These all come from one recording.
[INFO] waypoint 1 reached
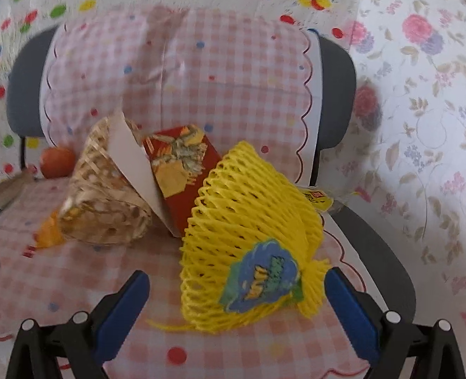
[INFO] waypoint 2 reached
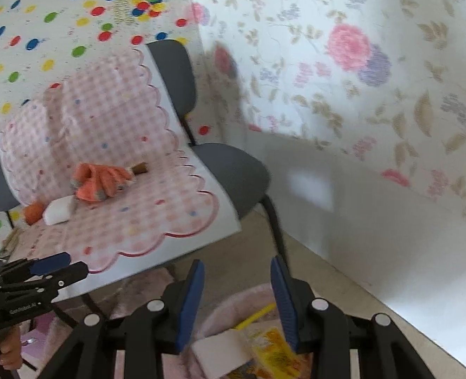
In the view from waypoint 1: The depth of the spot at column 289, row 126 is 390 millimeters.
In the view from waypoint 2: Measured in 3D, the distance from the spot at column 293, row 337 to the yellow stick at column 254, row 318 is 364 millimeters.
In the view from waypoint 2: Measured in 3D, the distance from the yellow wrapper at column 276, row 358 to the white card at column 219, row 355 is 113 millimeters.
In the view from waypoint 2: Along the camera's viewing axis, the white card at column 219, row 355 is 295 millimeters out.
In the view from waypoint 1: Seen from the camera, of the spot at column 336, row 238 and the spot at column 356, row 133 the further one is the spot at column 356, row 133.
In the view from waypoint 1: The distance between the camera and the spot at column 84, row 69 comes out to 279 millimeters.
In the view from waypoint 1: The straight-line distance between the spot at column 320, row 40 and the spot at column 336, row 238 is 383 millimeters.
